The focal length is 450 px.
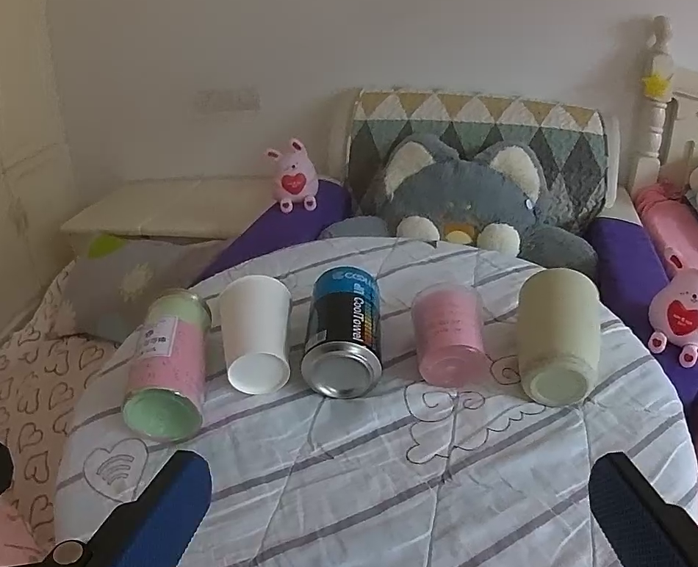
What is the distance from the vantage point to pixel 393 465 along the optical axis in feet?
0.98

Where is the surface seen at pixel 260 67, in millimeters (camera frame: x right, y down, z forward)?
(-292, -688, 1308)

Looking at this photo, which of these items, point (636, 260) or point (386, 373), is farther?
point (636, 260)

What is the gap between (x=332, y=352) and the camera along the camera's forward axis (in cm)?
33.2

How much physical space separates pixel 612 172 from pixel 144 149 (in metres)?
1.61

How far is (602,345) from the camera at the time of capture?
37.9 cm

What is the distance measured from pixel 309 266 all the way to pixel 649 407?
39.0 cm

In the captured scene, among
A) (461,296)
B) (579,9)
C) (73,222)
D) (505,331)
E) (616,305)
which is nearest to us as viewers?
(461,296)

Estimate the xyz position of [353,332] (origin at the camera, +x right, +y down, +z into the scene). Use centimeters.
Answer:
(0.3, 3.7, 34.2)

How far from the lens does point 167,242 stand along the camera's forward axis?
129.1 centimetres

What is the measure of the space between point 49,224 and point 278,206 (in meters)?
1.34

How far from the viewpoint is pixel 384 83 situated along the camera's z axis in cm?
121.2

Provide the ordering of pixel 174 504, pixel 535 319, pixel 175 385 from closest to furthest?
pixel 174 504 → pixel 175 385 → pixel 535 319

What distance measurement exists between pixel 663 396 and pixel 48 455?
3.684 ft

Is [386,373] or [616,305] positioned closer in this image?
[386,373]

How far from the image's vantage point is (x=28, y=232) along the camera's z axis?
159.2 centimetres

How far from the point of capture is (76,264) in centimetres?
125.2

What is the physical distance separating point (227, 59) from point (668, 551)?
5.136 ft

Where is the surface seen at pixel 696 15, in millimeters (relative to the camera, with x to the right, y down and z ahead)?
(866, -745, 765)

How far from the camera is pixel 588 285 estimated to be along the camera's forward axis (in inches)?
13.81

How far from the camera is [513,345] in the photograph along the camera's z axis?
0.39 meters

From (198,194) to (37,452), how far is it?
3.199 feet

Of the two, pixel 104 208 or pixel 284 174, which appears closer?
pixel 284 174
